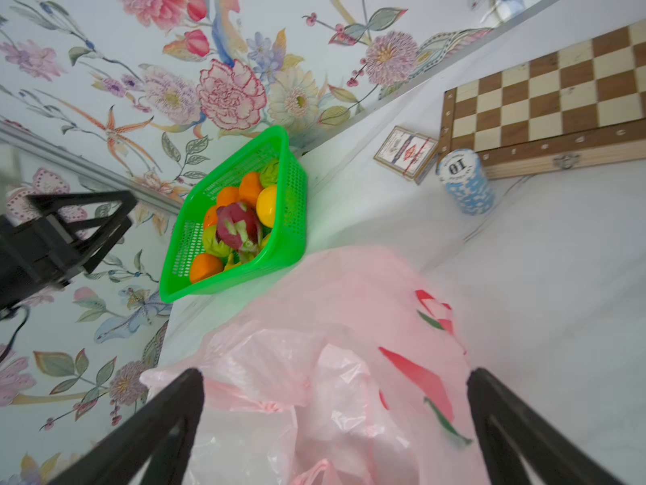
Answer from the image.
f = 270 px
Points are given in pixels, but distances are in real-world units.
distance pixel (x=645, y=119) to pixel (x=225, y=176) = 626 millimeters.
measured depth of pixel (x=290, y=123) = 574 millimeters.
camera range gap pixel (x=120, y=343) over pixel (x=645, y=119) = 497 millimeters.
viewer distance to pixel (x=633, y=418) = 194 millimeters.
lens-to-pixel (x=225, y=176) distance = 607 millimeters.
